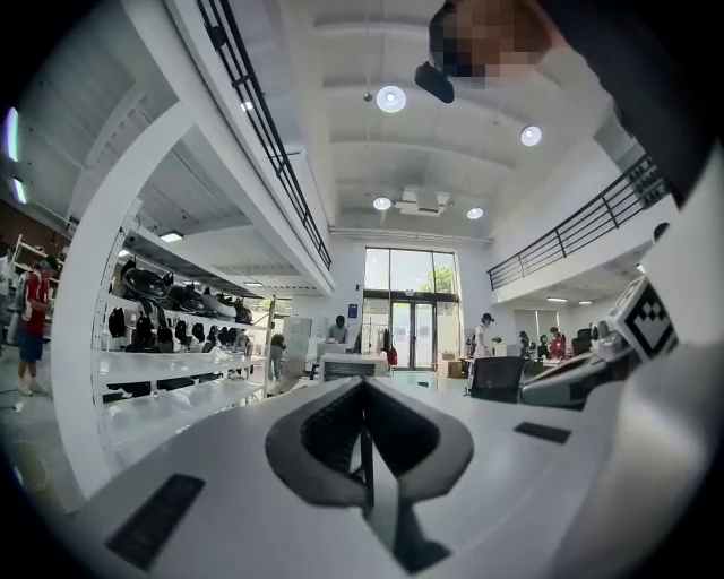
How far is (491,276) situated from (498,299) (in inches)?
38.26

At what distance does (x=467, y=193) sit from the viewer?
491.5 centimetres

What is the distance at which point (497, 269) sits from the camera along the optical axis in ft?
17.360

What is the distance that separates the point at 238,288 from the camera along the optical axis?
1.734m

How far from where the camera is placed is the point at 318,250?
465.8cm

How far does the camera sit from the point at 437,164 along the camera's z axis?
4168mm

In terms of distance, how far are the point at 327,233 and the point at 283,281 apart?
92.26 inches

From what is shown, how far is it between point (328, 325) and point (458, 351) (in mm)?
4578

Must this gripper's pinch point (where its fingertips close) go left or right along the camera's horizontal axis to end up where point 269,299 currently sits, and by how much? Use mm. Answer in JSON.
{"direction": "left", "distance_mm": 1262}

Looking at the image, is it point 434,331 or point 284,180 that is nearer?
point 284,180

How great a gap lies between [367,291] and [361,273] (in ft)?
2.226

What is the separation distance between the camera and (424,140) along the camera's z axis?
3.595 metres

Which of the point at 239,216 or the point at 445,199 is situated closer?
the point at 239,216

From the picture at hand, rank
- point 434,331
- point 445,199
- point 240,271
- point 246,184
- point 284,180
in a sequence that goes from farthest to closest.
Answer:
point 434,331 > point 445,199 > point 240,271 > point 284,180 > point 246,184

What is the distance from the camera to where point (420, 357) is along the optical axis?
17.785ft

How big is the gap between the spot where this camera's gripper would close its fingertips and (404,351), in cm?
593.9

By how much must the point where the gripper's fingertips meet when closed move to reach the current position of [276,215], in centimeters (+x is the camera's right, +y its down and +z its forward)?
(-110.0, -104.0, 188.6)

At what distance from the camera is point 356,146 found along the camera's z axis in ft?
12.967

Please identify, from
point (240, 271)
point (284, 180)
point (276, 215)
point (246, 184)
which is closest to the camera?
point (246, 184)

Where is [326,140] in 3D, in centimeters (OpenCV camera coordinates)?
(-93.9, -418.8, 379.6)

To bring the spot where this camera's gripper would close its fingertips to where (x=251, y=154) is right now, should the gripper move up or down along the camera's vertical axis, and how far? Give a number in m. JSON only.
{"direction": "up", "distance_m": 1.375}

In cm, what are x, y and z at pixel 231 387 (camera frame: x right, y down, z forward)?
(-164.1, 123.7, 169.2)

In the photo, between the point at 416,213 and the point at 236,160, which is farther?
the point at 416,213

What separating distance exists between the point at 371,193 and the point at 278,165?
4.039 meters

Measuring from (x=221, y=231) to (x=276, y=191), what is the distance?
108.4 centimetres

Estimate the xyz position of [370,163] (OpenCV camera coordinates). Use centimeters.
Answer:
(31.5, -386.3, 445.3)

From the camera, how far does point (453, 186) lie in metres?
4.752
